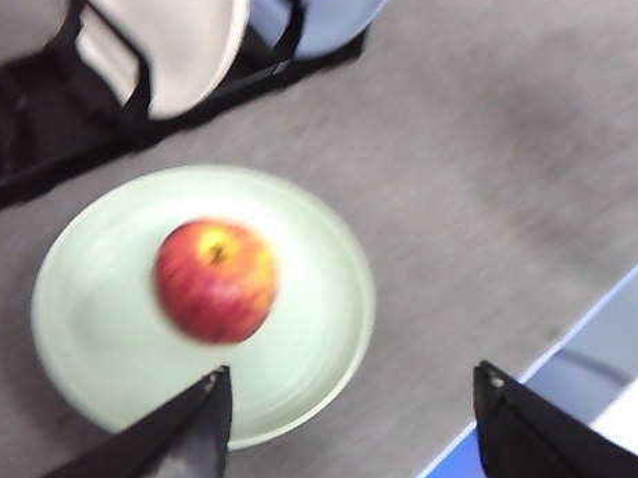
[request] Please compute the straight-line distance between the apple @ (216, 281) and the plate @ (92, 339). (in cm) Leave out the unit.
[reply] 9.4
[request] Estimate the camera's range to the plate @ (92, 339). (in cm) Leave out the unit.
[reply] 38.8
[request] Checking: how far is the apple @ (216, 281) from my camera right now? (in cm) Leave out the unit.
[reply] 35.2
